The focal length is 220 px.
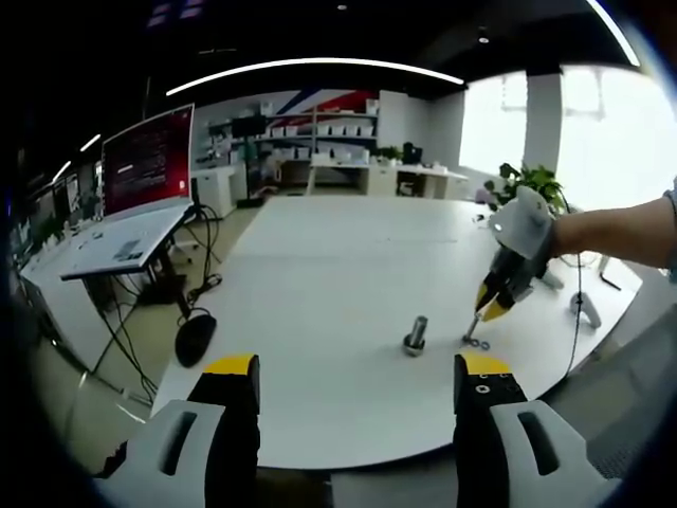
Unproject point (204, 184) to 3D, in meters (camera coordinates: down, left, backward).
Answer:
(-1.103, 2.224, -2.714)

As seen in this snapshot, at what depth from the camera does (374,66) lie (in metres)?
3.82

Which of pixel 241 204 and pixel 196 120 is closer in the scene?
pixel 241 204

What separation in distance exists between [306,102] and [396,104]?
2224 mm

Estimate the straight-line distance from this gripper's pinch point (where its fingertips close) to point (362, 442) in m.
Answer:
0.19

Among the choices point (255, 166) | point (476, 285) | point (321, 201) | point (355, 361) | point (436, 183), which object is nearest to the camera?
point (355, 361)

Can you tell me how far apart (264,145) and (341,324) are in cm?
554.6

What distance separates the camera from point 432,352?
329 millimetres

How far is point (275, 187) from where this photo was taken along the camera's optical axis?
4.38 m

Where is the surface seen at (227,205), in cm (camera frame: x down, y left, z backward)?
(-84.2, 200.9, -315.7)

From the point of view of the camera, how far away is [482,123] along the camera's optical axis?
9.767ft

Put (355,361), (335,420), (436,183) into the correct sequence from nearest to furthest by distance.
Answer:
1. (335,420)
2. (355,361)
3. (436,183)

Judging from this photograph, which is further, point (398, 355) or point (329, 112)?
point (329, 112)

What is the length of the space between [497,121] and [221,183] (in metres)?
4.54

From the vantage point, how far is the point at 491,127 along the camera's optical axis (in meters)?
2.80

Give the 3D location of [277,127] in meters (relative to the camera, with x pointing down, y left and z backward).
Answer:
(-3.196, 1.831, -4.611)

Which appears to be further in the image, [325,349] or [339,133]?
[339,133]

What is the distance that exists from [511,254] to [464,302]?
0.21 meters

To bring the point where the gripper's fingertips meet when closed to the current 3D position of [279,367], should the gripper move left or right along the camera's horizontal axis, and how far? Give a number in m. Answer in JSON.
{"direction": "left", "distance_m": 0.106}

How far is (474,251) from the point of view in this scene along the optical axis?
2.191 ft

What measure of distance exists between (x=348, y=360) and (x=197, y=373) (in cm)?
24.8

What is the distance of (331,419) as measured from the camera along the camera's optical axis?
0.755 ft

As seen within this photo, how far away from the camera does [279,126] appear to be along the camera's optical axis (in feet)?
15.23

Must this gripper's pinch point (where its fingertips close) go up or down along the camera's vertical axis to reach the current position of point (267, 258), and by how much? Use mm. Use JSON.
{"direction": "up", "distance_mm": 48}

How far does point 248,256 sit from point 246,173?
352.4cm

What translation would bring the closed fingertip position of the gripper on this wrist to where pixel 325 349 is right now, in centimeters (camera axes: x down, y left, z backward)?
(9.5, 4.0, -21.0)

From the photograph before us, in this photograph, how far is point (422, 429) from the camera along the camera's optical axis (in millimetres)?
214
